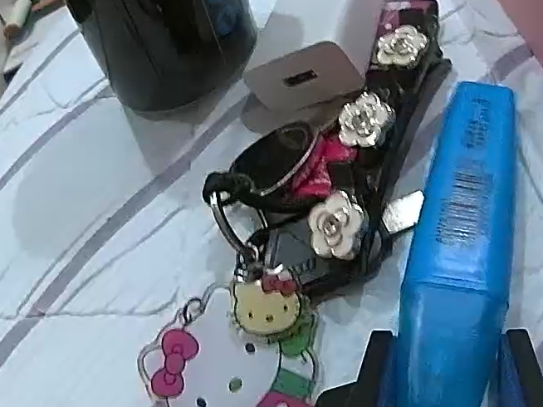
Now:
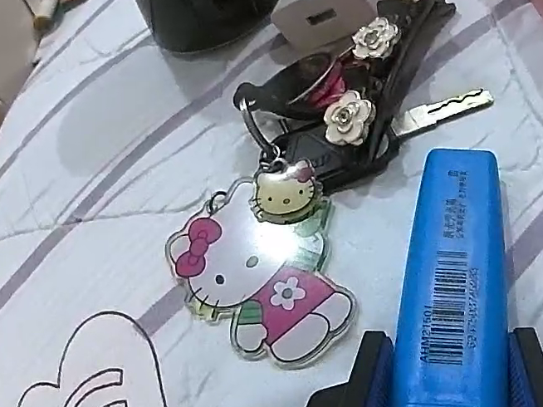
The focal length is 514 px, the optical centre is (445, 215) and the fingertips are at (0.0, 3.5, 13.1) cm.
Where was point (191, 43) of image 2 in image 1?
[153, 101]
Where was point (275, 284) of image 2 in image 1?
out of view
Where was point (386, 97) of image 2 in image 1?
[377, 191]
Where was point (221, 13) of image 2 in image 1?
[185, 65]
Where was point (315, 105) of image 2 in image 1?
[296, 194]
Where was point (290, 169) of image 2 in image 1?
[271, 276]
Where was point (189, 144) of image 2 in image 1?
[156, 230]
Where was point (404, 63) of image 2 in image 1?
[398, 145]
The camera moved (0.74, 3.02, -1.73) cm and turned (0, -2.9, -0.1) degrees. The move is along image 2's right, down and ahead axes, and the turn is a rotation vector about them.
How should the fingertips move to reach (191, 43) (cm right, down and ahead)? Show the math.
Match in image 1: (153, 101)
Lens distortion: too large to triangulate
Depth by eye ≈ 18.8 cm
Right of the camera ≈ -10.7 cm
Down from the camera ≈ -7.2 cm
Offset = (right, down, depth) - fingertips = (-10.7, -7.2, 18.8) - (0.0, 3.5, 13.1) = (-10.7, -10.7, 5.7) cm
Would the fingertips close on that exact spot? no
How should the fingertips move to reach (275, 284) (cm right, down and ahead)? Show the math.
Match in image 1: out of view, so can't triangulate
Depth by eye ≈ 13.6 cm
Right of the camera ≈ -4.7 cm
Down from the camera ≈ 1.9 cm
Offset = (right, down, depth) - fingertips = (-4.7, 1.9, 13.6) - (0.0, 3.5, 13.1) = (-4.7, -1.6, 0.5) cm
Would the fingertips close on that exact spot? maybe
